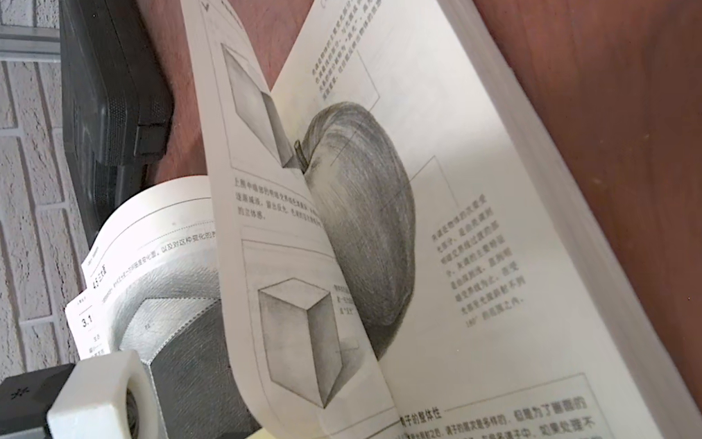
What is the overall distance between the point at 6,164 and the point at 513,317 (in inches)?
30.61

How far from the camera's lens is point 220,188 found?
0.415 ft

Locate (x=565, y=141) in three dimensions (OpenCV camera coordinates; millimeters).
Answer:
(58, -19, 144)

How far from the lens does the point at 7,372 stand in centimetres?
58.6

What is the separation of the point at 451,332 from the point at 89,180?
0.448 metres

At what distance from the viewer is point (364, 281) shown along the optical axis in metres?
0.190

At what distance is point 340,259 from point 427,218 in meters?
0.051

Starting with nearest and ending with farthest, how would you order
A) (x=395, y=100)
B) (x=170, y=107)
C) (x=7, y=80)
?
(x=395, y=100), (x=170, y=107), (x=7, y=80)

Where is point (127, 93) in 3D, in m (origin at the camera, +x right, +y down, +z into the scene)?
(-0.188, -0.098, 0.382)

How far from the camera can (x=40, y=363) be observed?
611 mm

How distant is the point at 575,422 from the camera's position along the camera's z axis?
132 mm

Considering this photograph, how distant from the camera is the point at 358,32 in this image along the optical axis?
18.4cm

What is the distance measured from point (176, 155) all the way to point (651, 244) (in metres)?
0.369

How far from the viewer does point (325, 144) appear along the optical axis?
0.675 ft

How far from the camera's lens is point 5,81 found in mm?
689

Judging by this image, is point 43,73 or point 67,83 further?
point 43,73

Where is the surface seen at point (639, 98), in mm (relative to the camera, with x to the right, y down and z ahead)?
(69, -26, 131)

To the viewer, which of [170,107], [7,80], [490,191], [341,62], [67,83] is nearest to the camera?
[490,191]

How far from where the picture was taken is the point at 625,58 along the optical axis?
133mm

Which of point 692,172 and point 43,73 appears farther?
point 43,73

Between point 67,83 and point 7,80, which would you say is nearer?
point 67,83

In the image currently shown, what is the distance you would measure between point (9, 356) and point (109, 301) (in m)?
0.507

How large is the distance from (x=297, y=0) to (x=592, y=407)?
202 millimetres
